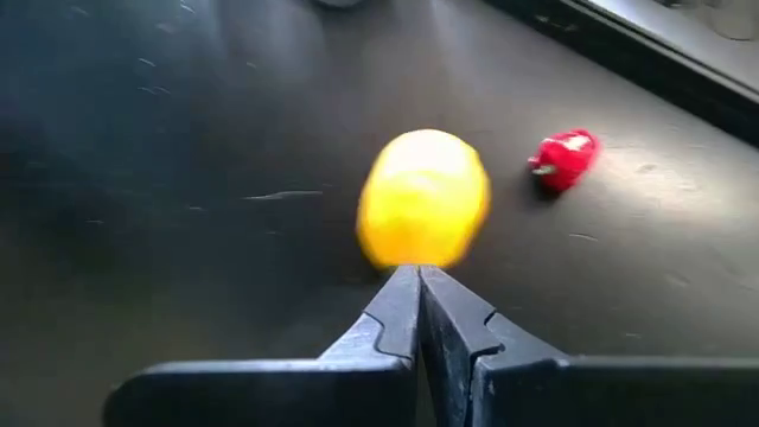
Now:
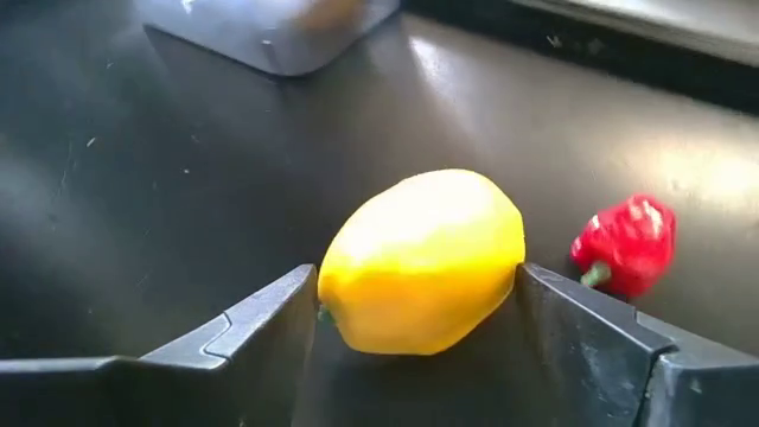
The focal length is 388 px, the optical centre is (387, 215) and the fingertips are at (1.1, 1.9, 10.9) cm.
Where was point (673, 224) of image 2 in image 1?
[598, 146]
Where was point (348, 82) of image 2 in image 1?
[376, 20]
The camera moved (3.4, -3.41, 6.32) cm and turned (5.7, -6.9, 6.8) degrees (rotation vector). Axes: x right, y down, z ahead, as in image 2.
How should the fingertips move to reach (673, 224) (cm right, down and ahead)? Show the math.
Same point in image 1: (598, 146)
Lens distortion: small
Without the rotation = (598, 146) rotated by (-5.7, 6.9, -6.8) degrees = (651, 153)
Parallax in y = 153 − 224 = -71 px
Pixels from centre = 153 − 215 = -62 px
Depth = (focal length × move down − pixels from centre × move ahead) ÷ parallax = (388 × (-3.41) − (-62) × 6.32) ÷ (-71) = (-1323.08 − (-391.84)) ÷ (-71) = -931.24 ÷ (-71) = 13.1 cm
Right of the camera = (x − centre x) × depth ÷ focal length = (673 − 387) × 13.1 ÷ 388 = 9.7 cm
Down from the camera = (y − centre y) × depth ÷ focal length = (224 − 215) × 13.1 ÷ 388 = 0.3 cm
Offset = (right, down, depth) − fingertips = (9.7, 0.3, 13.1) − (1.1, 1.9, 10.9) = (8.6, -1.6, 2.2) cm
If I closed now, would that point be between the fingertips? no
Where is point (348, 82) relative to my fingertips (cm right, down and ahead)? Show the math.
Same point in image 1: (376, 20)
Lens distortion: small
Without the rotation = (376, 20) rotated by (-5.7, 6.9, -6.8) degrees = (402, 66)
Parallax in x = 402 − 348 = 54 px
Pixels from centre = 402 − 387 = 15 px
Depth = (focal length × move right − pixels from centre × move ahead) ÷ parallax = (388 × 3.4 − 15 × 6.32) ÷ 54 = (1319.2 − 94.8) ÷ 54 = 1224.4 ÷ 54 = 22.7 cm
Right of the camera = (x − centre x) × depth ÷ focal length = (348 − 387) × 22.7 ÷ 388 = -2.3 cm
Down from the camera = (y − centre y) × depth ÷ focal length = (82 − 215) × 22.7 ÷ 388 = -7.8 cm
Offset = (right, down, depth) − fingertips = (-2.3, -7.8, 22.7) − (1.1, 1.9, 10.9) = (-3.4, -9.7, 11.8) cm
If I closed now, would that point be between the fingertips? no
